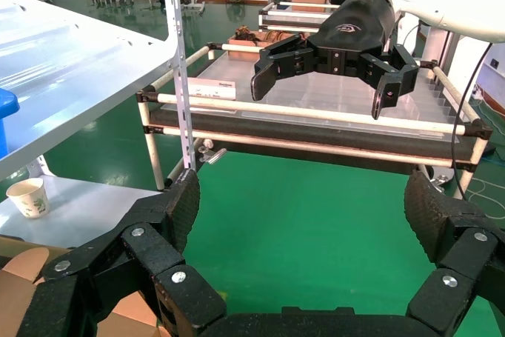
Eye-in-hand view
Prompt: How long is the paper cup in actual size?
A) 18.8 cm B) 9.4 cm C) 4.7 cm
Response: B)

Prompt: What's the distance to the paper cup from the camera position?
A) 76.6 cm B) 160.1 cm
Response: A)

